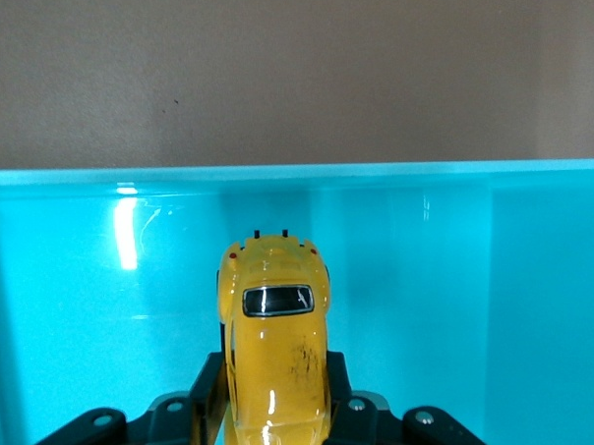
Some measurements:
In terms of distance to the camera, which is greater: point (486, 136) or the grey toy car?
Not in this picture
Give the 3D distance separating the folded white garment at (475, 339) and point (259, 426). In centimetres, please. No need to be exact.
Can't see any folded white garment
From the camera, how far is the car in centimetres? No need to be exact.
14 centimeters
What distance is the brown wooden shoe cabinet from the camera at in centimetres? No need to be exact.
Not visible
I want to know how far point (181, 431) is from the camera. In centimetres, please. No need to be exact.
10 centimeters
